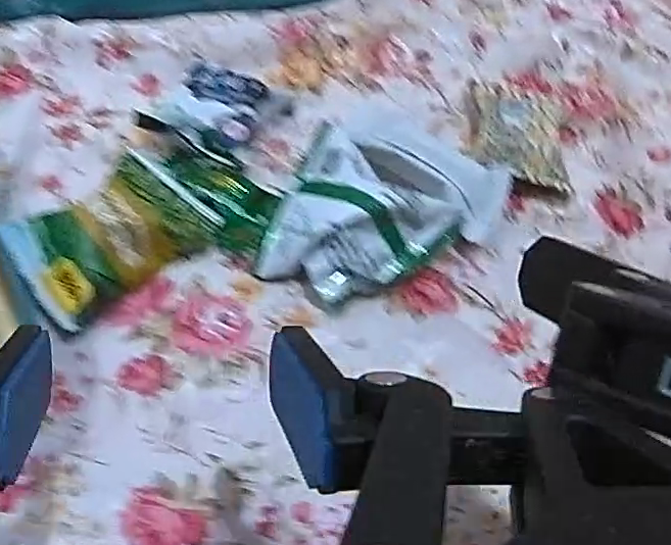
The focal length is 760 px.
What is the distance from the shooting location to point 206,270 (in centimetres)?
28.0

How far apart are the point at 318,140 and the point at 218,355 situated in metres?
0.09

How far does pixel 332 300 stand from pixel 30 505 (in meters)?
0.12

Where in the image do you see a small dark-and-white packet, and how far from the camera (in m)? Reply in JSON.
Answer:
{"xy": [223, 103], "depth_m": 0.308}

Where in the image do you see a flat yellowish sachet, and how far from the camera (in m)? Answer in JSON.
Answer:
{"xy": [519, 139], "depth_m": 0.321}

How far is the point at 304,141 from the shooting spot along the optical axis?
0.33 metres

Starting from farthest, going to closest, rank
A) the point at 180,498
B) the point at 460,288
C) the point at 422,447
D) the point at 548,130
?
the point at 548,130, the point at 460,288, the point at 180,498, the point at 422,447

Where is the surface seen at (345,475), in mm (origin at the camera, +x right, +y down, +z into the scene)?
(2, 28, 103)

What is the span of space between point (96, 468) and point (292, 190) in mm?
124

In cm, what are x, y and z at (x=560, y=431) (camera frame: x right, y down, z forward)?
(2.9, 2.0, 9.3)

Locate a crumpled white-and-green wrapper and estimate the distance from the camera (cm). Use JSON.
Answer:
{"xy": [371, 220], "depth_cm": 26.8}

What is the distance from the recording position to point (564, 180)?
0.32m

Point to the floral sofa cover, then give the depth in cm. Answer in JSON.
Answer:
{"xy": [667, 154], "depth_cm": 35.4}

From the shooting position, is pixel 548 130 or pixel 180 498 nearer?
pixel 180 498

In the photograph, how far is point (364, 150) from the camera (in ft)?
1.01

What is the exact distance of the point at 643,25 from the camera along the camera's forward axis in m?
0.42

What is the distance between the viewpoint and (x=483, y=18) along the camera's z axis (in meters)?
0.41

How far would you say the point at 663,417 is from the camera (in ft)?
0.40

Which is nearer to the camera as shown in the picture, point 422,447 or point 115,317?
point 422,447

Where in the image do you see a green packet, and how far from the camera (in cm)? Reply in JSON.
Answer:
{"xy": [136, 231], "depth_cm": 26.5}

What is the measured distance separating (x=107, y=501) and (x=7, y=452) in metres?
0.13

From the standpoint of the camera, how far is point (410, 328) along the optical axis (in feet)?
0.90
